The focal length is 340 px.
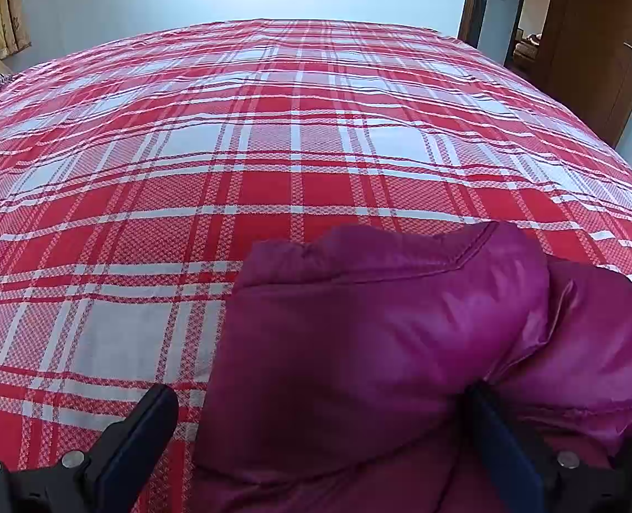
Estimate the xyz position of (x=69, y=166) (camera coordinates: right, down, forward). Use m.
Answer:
(-0.222, -0.088, 0.242)

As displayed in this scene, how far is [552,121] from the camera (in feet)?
1.295

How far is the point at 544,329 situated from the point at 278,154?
0.206 meters

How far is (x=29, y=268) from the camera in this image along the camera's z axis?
0.160 meters

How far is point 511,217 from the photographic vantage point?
213mm

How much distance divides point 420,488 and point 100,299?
16.4cm

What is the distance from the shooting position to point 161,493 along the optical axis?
0.294 feet

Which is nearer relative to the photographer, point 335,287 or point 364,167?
point 335,287

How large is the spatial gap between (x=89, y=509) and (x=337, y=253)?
0.086m

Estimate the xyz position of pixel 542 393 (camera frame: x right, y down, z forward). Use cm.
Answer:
(7.7, 4.4, 9.0)

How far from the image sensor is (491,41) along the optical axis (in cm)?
304.0

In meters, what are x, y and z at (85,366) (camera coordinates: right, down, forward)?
(-0.104, 0.047, 0.122)

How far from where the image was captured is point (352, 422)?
85 mm

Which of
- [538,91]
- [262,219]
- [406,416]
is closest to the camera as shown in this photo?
[406,416]

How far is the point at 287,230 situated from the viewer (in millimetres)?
185

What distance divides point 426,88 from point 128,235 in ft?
1.293

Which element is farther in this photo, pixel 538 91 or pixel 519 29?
pixel 519 29

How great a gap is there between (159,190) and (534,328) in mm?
220

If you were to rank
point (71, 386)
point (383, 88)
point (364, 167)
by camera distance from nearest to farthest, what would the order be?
point (71, 386) < point (364, 167) < point (383, 88)

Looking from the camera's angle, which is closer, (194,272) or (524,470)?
(524,470)

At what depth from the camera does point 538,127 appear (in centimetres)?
35.6

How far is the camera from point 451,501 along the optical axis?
0.081 m

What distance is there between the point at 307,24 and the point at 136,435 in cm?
100.7
